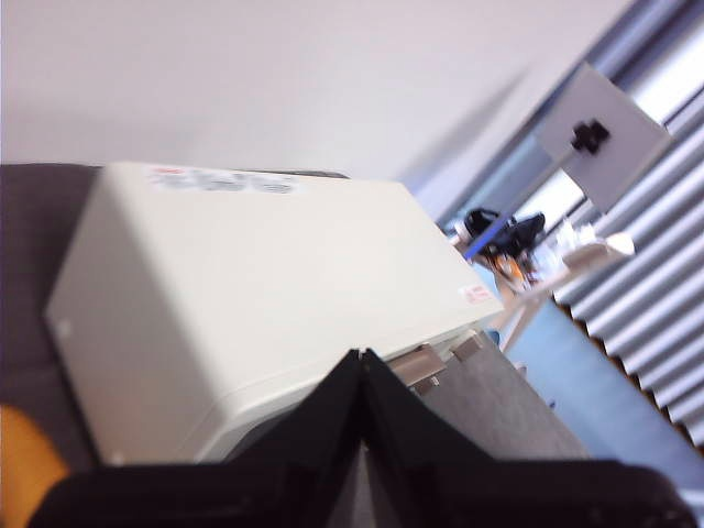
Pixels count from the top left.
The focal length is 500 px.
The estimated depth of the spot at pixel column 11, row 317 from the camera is 449 millimetres.
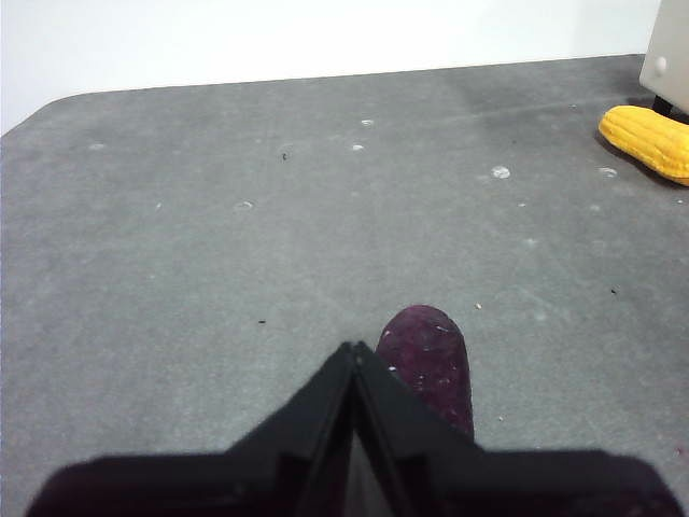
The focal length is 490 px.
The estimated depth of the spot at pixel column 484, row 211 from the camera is 383 millimetres.
